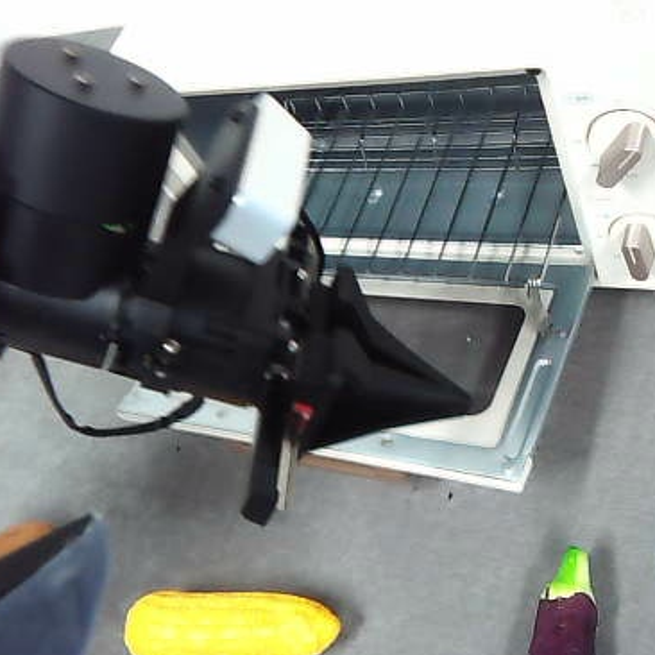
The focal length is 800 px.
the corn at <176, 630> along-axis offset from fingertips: 10.3 in
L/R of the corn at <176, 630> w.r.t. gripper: Left
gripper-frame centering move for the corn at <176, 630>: Left by 4.9 in and down by 9.0 in
